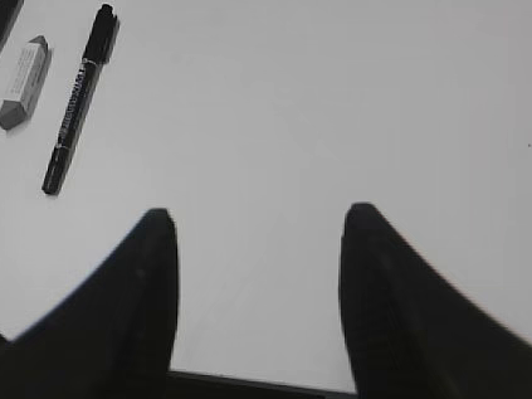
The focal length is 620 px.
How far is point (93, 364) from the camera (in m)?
0.070
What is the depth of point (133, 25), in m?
0.421
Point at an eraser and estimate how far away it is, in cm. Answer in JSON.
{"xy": [22, 95], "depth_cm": 36.9}
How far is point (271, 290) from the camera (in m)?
0.332
